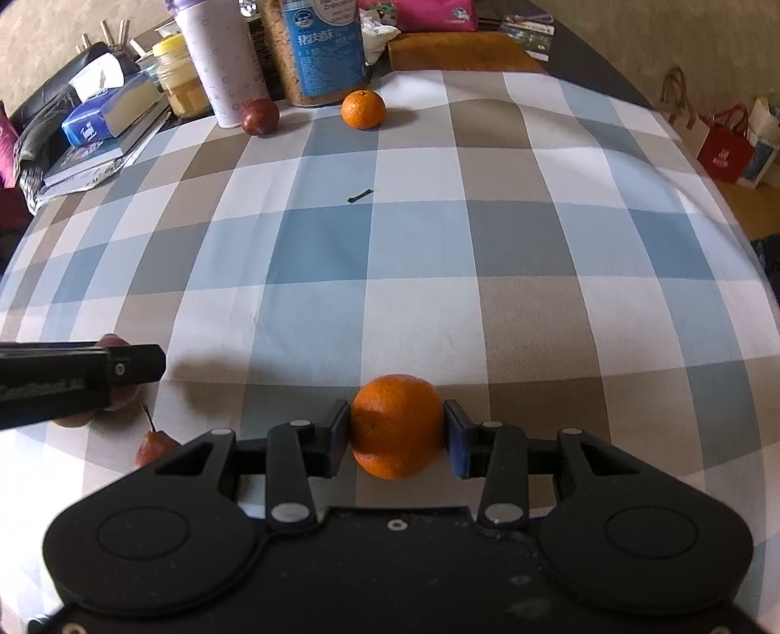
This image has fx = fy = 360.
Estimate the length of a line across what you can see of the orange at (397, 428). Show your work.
Physical size: about 3.9 cm
Opposite edges: (397, 374), (397, 479)
Size in pixels = 479 - 374 = 105 px
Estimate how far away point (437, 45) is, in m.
0.351
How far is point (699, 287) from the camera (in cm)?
19.3
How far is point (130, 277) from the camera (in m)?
0.231
